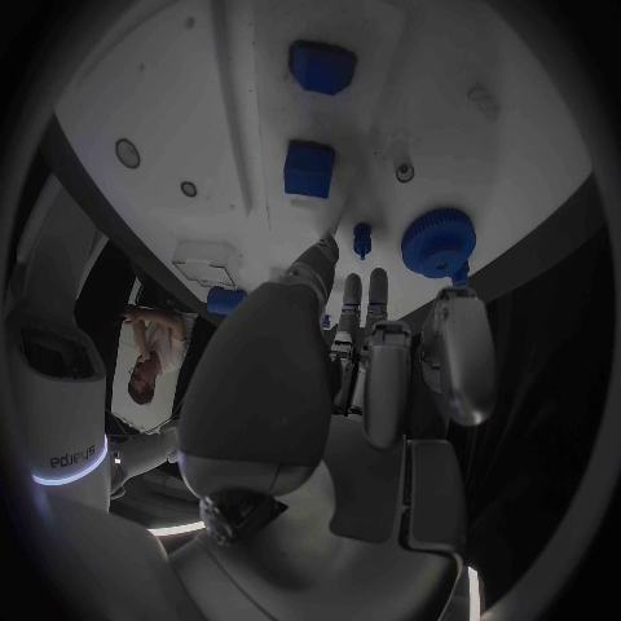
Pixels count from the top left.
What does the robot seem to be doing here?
The robot hand seems to be reaching for blue parts laid out on a white table.
Report the depth value at the blue gear at (437, 238). No need to be exact.
Around 0.09m.
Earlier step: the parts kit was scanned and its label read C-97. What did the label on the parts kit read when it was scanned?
The label on the parts kit read C-97.
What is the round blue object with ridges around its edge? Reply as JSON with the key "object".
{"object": "gear"}
depth from camera for the spot at pixel (293, 131)
No need to be exact.
Around 0.06m.
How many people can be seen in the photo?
One person
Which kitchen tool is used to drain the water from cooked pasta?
A colander
